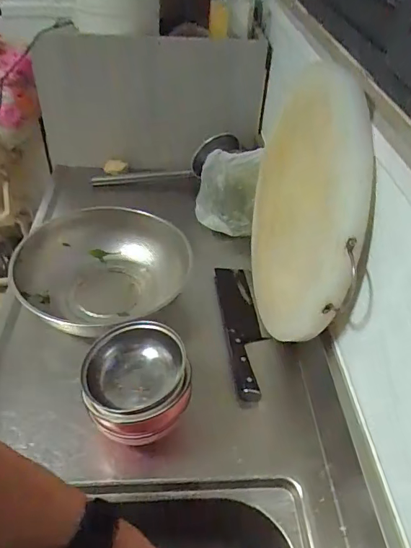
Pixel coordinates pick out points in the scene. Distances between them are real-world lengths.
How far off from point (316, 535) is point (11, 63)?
1.389 metres

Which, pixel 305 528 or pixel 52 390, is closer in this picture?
pixel 305 528

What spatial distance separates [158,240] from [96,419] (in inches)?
16.31

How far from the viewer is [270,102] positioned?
1288mm

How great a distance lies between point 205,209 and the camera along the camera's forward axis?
987 mm

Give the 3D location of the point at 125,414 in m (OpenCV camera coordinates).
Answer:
(-0.098, 0.171, 0.530)

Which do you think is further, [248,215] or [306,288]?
[248,215]

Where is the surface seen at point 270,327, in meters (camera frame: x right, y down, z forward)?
(0.101, 0.084, 0.679)

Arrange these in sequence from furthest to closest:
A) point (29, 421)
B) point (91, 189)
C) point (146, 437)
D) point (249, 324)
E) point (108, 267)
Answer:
point (91, 189), point (108, 267), point (249, 324), point (29, 421), point (146, 437)

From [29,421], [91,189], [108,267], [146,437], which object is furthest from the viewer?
[91,189]

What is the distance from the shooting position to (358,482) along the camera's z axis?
585mm

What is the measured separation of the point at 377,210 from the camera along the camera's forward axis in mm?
494

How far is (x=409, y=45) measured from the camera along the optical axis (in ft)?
1.685

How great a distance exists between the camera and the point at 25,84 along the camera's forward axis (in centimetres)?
128.5

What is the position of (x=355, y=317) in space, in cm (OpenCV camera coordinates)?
(19.2, 5.6, 55.8)

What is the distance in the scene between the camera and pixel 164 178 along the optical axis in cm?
106.6

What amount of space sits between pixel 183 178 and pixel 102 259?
0.304m

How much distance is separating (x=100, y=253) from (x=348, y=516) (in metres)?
0.613

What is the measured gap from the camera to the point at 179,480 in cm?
58.1

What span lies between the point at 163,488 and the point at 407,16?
65.3cm

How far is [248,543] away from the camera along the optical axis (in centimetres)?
61.4

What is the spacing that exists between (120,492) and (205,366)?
0.801 ft
